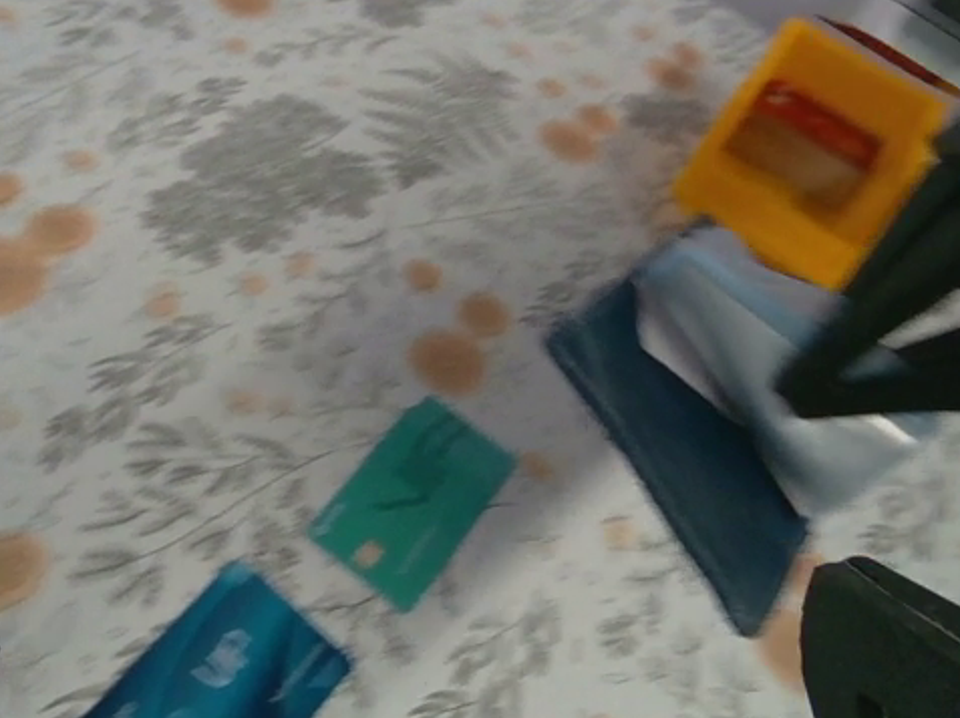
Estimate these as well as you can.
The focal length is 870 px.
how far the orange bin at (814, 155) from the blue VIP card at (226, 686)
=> 499 millimetres
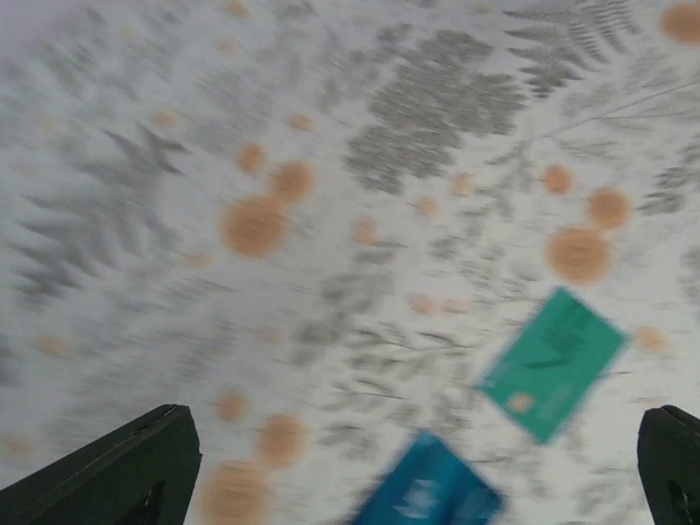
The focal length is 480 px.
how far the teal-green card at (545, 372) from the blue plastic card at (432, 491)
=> 96 millimetres
